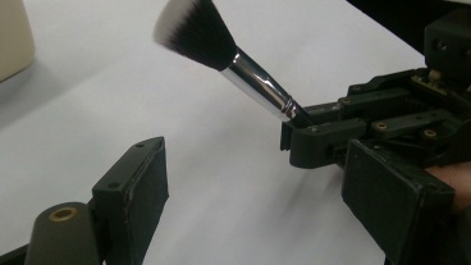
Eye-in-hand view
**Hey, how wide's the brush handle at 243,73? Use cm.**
1.2

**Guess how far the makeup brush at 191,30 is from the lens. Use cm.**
10.1

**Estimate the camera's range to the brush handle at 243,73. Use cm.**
12.0

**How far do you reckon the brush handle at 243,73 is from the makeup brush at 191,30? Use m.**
0.029

